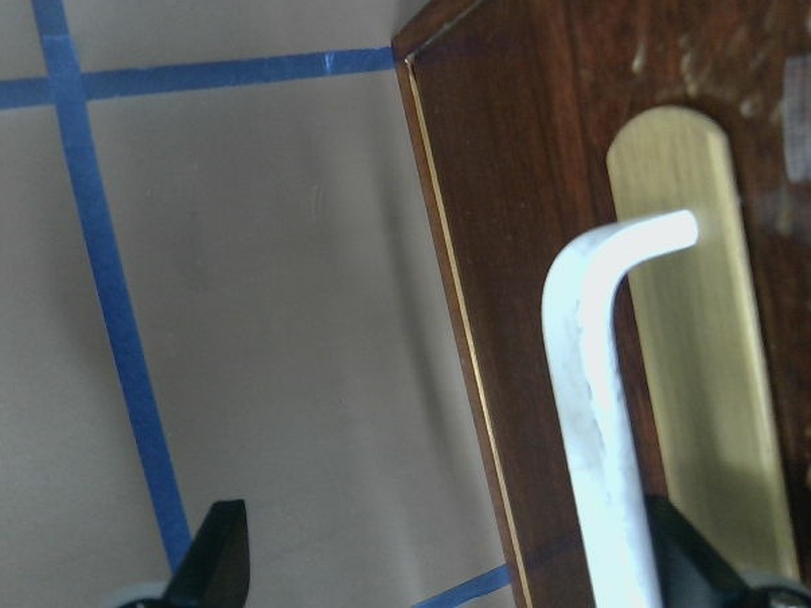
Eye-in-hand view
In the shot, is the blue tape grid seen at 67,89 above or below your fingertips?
In the shot, the blue tape grid seen at 67,89 is above the fingertips.
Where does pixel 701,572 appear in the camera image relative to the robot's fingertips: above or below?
Pixel 701,572 appears below the robot's fingertips in the camera image.
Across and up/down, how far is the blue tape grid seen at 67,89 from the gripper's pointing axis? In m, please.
It's 0.126 m to the left and 0.120 m up.
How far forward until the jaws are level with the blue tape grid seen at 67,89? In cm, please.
It's 7.5 cm.
